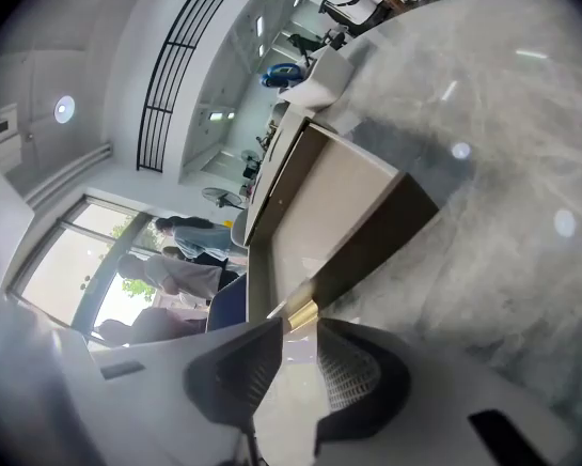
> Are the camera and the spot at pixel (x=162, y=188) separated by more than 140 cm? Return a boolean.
True
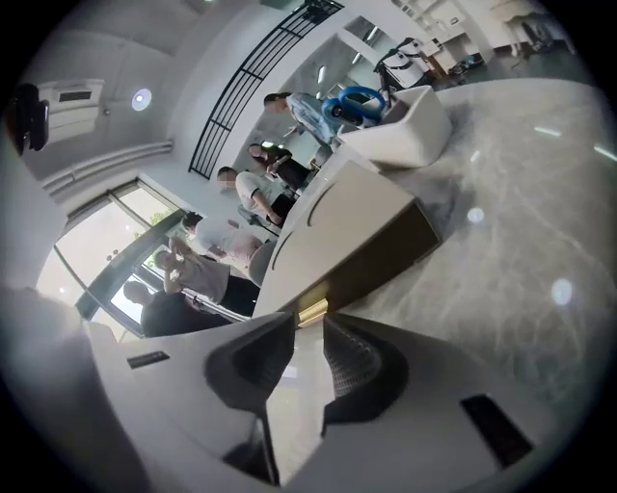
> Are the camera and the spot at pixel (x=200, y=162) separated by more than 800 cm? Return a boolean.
False
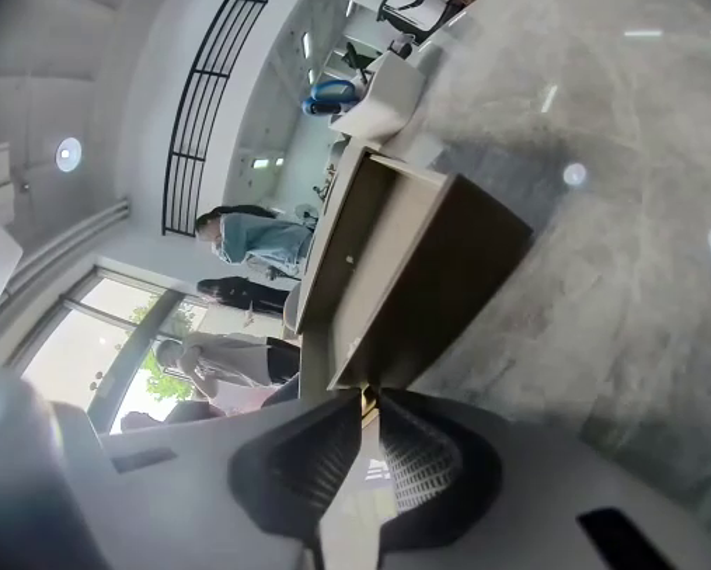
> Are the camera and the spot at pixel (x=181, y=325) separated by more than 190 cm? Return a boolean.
True
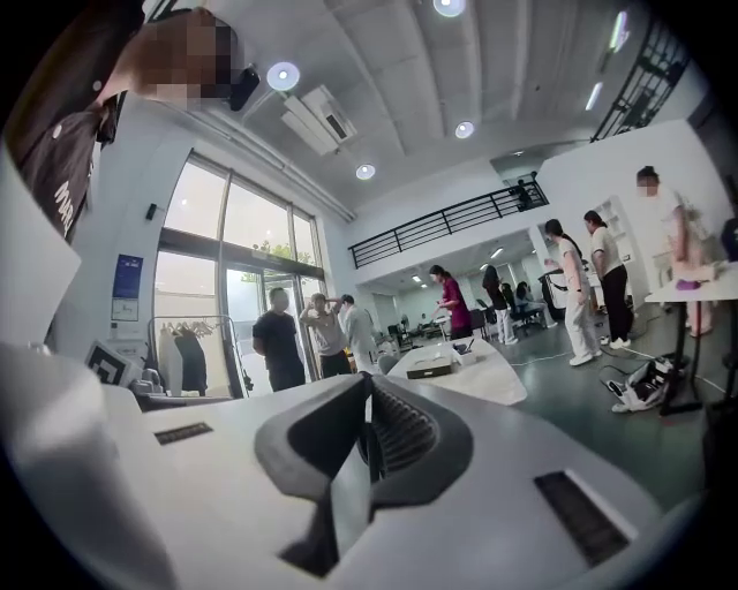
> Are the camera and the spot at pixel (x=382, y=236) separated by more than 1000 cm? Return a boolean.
False
